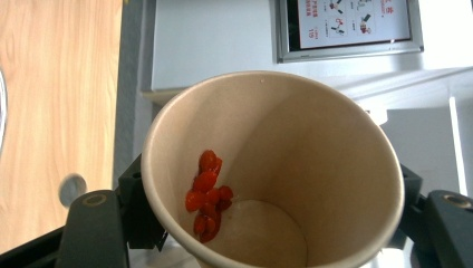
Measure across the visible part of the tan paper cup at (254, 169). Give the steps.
Actual size ≈ 7.4 cm
Endpoints: (142, 169), (401, 169)
Size in pixels = 401 - 142 = 259 px
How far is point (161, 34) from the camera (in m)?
1.645
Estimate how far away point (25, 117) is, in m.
0.299
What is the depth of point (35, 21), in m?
0.316
